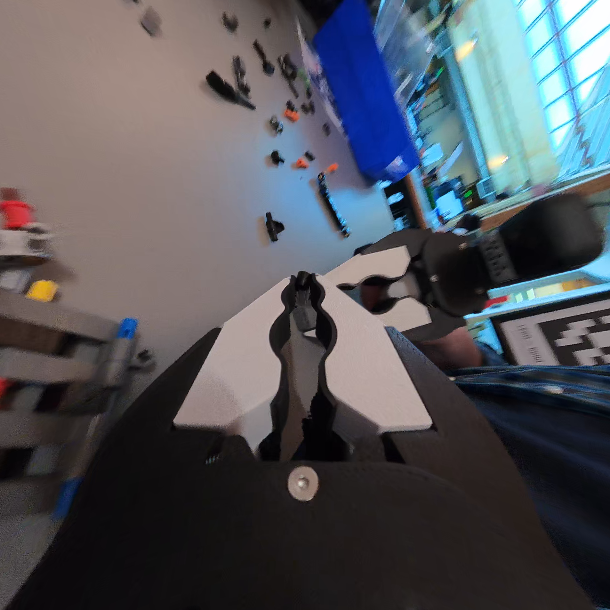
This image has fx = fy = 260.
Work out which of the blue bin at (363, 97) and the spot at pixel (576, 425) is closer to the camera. the spot at pixel (576, 425)
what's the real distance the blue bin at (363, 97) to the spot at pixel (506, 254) around 46.1 centimetres
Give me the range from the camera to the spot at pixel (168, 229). around 13.3 centimetres
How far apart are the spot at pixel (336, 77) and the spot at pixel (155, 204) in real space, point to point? around 54.7 centimetres
